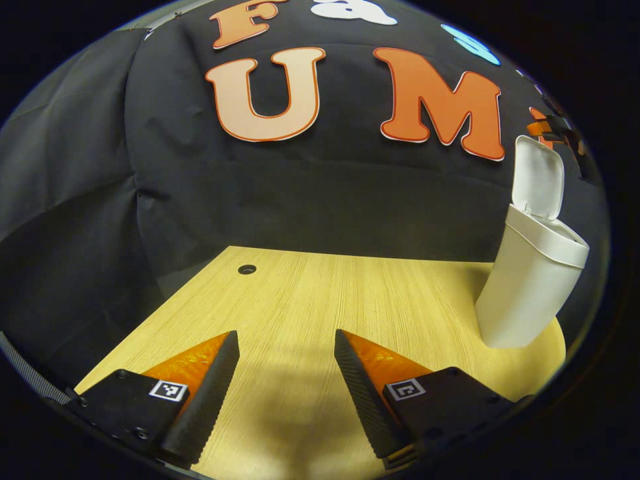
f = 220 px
What's the spatial distance between the desk @ <293, 300> and point <355, 395>? Report lengths in cm. Round it. Format: JSON
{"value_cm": 38}
So how far away from us is the desk @ <293, 300> in this picture? Report lengths in cm. Round it. Format: JSON
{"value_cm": 46}
If I'm looking through this camera, how far away is point <287, 166>? Report lengths in cm. Round it. Format: JSON
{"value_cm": 50}
Based on this photo, what's the distance between point <428, 199> and point <287, 166>? Report lengths in cm. Round it. Format: JSON
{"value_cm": 37}
Q: distance between point <328, 380> and point <117, 169>? Report lengths in cm. Round it. Format: JSON
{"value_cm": 69}
How far away from the viewer does point <355, 395> sit? Report lengths in cm. Round it. Format: JSON
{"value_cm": 9}
